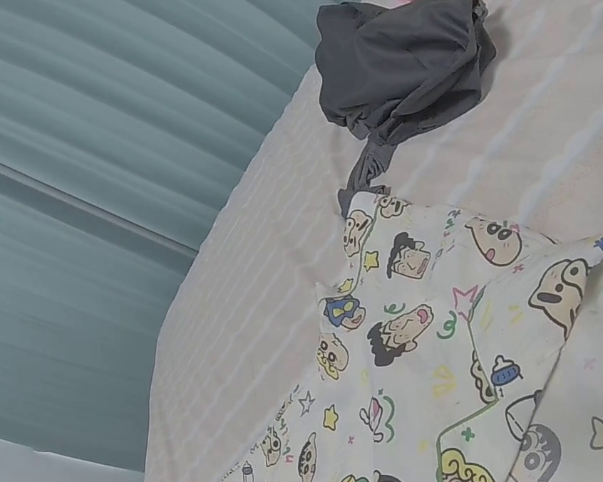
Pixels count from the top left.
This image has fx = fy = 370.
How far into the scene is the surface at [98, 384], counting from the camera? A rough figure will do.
180 centimetres
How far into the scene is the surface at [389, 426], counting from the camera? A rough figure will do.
23 centimetres
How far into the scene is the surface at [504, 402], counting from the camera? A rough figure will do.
18 centimetres
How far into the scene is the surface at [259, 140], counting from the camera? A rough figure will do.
154 centimetres
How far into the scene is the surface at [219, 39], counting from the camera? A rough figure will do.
136 centimetres
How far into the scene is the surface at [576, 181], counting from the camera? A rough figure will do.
21 centimetres
